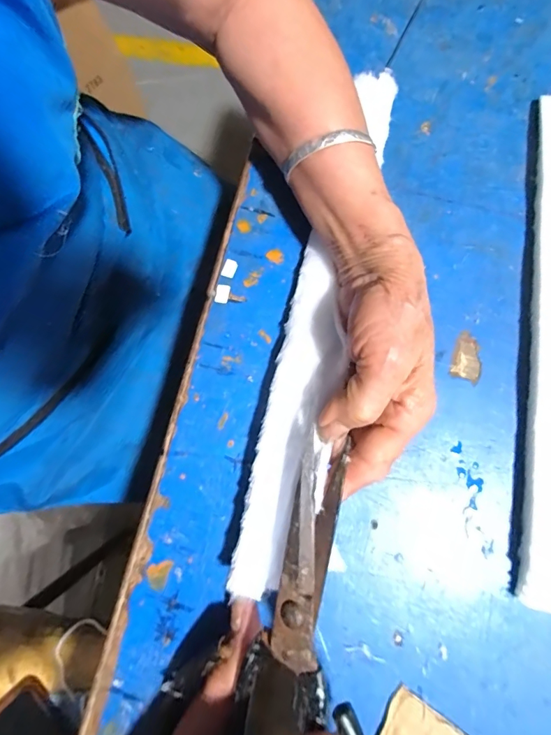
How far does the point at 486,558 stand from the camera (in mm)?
249

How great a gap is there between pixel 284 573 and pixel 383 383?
9.9 centimetres

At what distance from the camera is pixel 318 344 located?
24.3 centimetres

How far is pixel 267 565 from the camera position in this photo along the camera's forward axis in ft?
0.76

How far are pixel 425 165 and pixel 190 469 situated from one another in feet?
0.89

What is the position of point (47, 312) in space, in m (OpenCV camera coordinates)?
(-0.134, -0.037, 0.248)

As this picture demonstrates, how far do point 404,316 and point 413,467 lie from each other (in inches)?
4.46

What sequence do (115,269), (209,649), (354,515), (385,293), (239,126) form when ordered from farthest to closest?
(239,126), (115,269), (354,515), (209,649), (385,293)

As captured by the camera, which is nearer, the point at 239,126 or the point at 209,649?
the point at 209,649

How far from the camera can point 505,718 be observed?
0.24m

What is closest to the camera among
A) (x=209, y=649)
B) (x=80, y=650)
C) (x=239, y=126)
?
(x=209, y=649)

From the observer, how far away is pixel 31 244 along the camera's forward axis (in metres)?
0.19

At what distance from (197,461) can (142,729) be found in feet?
0.41

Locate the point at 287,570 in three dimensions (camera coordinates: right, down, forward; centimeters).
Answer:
(0.7, 8.8, 21.1)

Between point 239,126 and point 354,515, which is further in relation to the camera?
point 239,126

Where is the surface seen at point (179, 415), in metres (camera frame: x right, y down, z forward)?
(-0.058, 0.024, 0.267)

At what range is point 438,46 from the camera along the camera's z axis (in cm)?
28.3

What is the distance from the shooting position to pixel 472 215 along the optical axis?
10.54 inches

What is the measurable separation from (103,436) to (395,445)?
259mm

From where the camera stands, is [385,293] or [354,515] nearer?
[385,293]

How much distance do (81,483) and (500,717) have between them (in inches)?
12.51

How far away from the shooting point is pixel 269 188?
277 millimetres

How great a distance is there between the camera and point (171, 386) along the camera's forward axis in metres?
0.39
